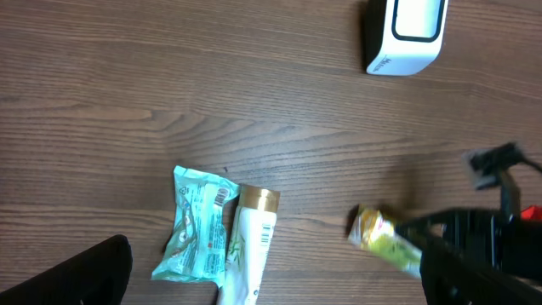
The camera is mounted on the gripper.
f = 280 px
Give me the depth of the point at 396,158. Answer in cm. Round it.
40 centimeters
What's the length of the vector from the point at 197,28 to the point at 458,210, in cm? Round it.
37 centimeters
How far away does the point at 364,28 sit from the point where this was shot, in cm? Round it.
41 centimeters
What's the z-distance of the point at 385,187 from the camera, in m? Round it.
0.40 meters
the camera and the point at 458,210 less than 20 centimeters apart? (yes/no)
no
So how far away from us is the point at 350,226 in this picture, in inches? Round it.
15 inches
